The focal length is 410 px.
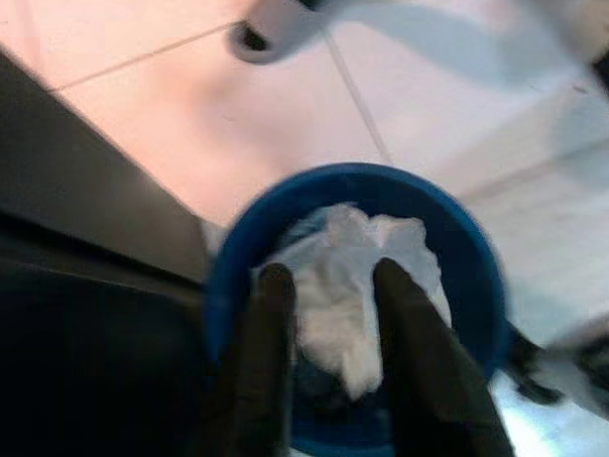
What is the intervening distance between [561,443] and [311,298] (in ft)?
1.484

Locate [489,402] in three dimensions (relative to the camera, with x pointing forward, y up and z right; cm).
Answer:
(7.4, -3.1, 3.3)

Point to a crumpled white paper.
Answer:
[352, 293]

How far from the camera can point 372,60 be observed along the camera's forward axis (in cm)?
73.9

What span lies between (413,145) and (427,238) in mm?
289

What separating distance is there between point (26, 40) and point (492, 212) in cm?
91.0

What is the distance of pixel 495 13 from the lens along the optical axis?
79.6cm

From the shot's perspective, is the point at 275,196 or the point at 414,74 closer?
the point at 275,196

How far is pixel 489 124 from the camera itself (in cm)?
71.1

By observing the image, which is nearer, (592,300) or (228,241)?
(228,241)

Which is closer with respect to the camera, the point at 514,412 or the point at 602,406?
the point at 602,406

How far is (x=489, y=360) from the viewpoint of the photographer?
0.400 meters

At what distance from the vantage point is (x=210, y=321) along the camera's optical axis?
38.2cm

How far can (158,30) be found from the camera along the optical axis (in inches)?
30.17

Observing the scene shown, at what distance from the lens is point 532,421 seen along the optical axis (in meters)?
0.591

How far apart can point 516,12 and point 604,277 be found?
53.5cm

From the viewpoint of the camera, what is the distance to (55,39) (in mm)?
773

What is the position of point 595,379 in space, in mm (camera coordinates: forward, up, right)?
(378, -141, 270)
